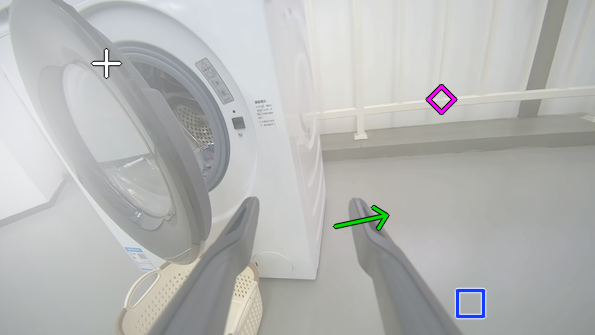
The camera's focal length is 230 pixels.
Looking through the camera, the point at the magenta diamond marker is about one hundred sixteen centimetres away.
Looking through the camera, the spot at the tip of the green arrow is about eighty-three centimetres away.
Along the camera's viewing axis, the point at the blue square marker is fifty-two centimetres out.
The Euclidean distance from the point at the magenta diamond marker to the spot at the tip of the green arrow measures seventy-eight centimetres.
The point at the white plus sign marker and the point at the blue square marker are seventy-nine centimetres apart.
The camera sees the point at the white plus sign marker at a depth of twenty-four centimetres.
